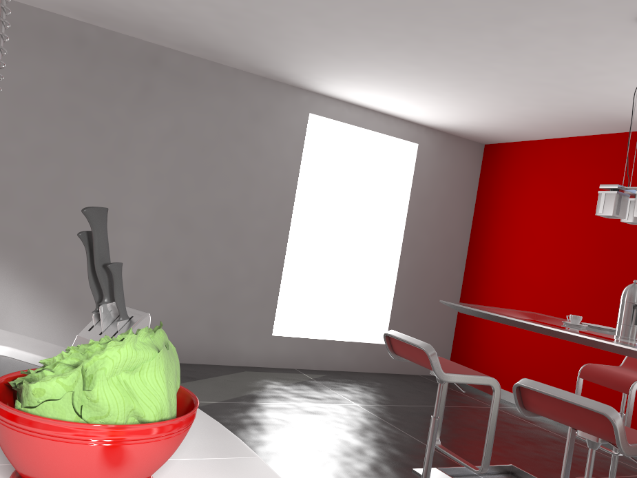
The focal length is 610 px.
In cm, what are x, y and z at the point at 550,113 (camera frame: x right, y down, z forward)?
(195, -105, 509)

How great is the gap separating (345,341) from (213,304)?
4.74 ft

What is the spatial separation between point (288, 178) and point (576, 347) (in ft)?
9.77

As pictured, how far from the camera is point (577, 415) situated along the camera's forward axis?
6.68 ft

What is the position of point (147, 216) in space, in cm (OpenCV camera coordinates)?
(-142, -19, 505)

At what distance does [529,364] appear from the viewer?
580 centimetres

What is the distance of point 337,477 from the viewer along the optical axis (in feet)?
10.7

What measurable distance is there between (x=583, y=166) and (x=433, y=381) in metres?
2.59

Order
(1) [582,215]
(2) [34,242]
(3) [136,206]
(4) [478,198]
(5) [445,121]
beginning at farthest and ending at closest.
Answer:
(4) [478,198] > (5) [445,121] > (1) [582,215] > (3) [136,206] > (2) [34,242]

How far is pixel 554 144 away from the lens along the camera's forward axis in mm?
5916

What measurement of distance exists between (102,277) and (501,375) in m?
5.74

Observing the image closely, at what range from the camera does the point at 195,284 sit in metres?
5.29

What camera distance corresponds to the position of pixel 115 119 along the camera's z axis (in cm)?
487

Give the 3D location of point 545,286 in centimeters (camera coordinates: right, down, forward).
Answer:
(215, 45, 576)

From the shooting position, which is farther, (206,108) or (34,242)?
(206,108)

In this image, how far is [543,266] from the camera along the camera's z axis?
582 cm

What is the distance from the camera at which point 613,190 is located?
2995 millimetres

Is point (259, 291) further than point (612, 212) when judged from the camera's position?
Yes

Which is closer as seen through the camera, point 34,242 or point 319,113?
point 34,242

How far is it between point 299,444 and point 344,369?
7.98 ft

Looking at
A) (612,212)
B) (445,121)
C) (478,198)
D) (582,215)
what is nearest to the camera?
(612,212)

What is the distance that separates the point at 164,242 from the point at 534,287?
137 inches

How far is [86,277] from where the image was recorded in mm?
4858
